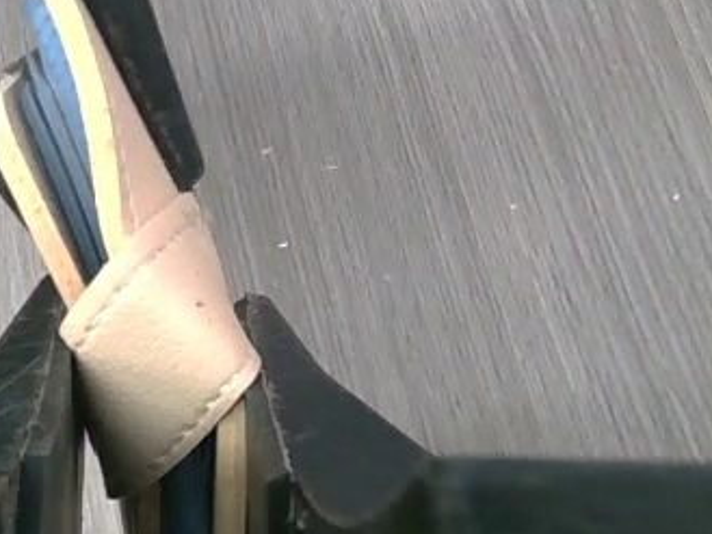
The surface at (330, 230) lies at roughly 32.4 cm from the camera.
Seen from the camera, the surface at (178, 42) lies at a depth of 33.9 cm.
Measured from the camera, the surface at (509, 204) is 33.0 cm away.
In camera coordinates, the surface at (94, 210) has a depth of 10.9 cm.
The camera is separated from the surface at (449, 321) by 31.9 cm.
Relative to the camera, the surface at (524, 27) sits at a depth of 34.6 cm.
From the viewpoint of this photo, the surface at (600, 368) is 31.8 cm away.
